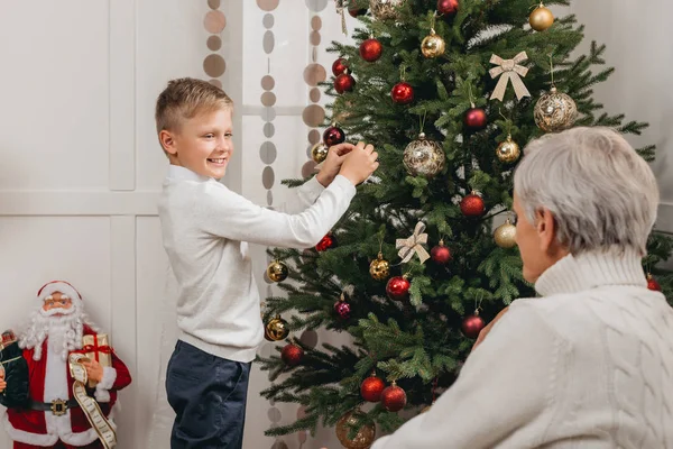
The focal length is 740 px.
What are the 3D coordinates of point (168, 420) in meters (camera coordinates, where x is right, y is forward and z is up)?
(-0.70, 3.08, -0.81)

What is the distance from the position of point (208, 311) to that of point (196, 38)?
1.47 m

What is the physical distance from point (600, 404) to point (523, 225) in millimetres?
334

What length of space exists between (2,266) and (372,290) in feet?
5.12

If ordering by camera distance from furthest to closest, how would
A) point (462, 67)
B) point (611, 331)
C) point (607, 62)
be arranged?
point (607, 62)
point (462, 67)
point (611, 331)

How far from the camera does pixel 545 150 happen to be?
1191 millimetres

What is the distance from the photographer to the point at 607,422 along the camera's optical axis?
3.49ft

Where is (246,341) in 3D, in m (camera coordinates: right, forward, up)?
(-0.25, 2.04, -0.32)

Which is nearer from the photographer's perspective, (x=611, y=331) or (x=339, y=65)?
(x=611, y=331)

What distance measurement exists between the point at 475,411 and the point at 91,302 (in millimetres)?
2302

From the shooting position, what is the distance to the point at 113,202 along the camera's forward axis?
9.94ft

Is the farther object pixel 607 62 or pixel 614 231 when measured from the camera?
pixel 607 62

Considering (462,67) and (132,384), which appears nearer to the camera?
(462,67)

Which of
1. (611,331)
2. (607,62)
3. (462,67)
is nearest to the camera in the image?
(611,331)

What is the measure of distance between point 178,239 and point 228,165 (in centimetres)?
113

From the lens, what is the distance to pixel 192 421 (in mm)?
2012

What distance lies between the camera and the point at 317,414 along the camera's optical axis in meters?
2.36

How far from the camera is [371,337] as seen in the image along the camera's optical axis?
6.84 ft

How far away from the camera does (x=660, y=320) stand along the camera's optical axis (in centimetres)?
113

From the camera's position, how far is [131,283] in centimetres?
308

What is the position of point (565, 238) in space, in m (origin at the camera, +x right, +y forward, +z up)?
(0.36, 1.17, -0.02)

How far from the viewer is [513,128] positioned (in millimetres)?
2047

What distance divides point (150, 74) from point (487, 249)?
1.64 m
